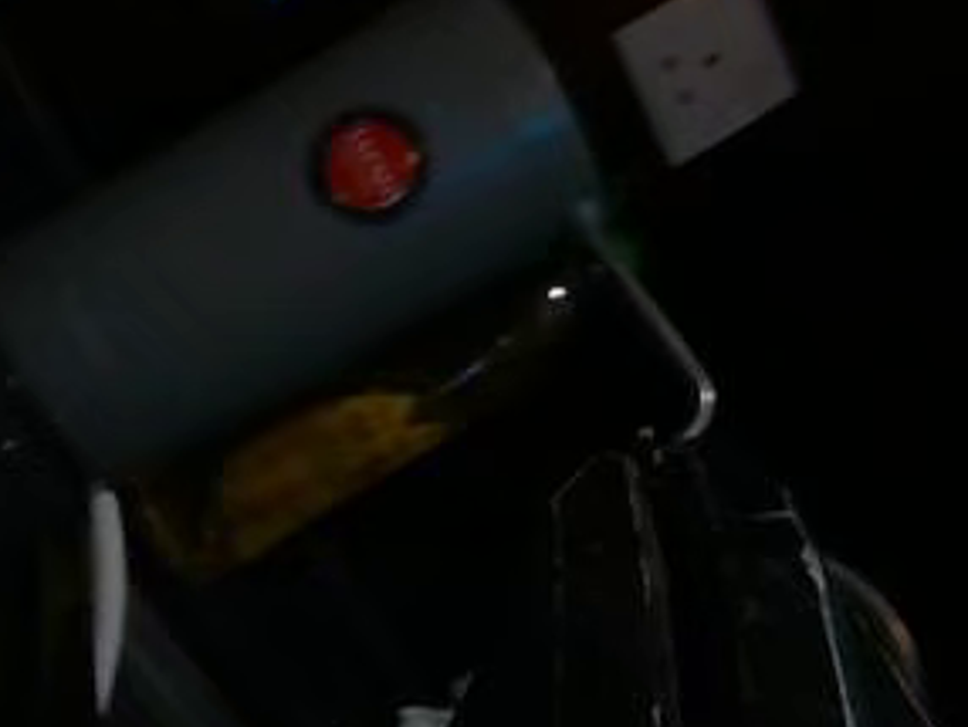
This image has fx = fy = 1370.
Does the red round label at x=370, y=163 fit in 20mm of space side to side? (yes/no)
no
Report the depth value at the red round label at x=370, y=163. Report lengths in millimeters. Digits only.
575
